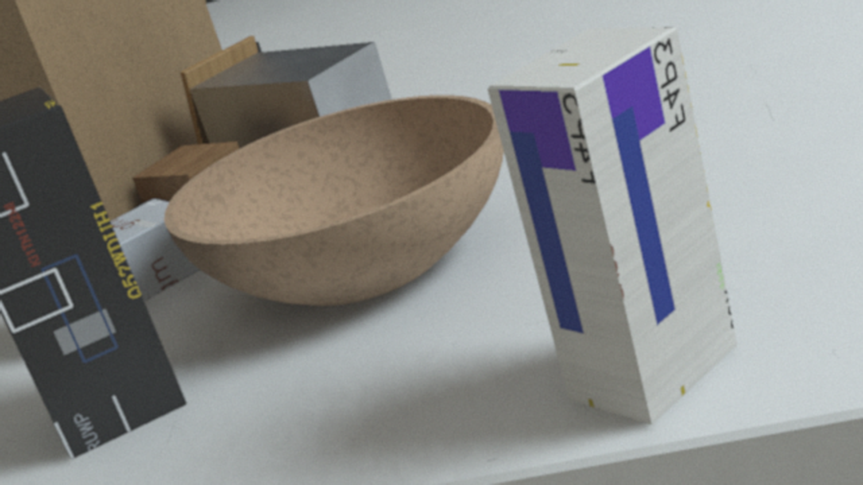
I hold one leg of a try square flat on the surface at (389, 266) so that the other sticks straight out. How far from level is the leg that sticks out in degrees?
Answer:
40°.
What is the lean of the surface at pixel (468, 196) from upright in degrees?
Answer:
20°.
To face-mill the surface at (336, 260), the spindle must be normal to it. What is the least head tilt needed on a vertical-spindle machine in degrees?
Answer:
67°.
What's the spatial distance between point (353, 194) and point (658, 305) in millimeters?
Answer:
241 millimeters.
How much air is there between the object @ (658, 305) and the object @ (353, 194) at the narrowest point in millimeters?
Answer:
84 millimeters.
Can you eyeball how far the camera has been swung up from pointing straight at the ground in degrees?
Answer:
67°.
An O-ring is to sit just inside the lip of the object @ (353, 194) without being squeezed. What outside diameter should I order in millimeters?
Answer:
142 millimeters.
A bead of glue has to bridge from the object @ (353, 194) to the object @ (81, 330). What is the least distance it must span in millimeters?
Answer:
24 millimeters.
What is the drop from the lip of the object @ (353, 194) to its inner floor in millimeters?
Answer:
41 millimeters.
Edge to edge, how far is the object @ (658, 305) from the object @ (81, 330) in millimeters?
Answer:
152 millimeters.
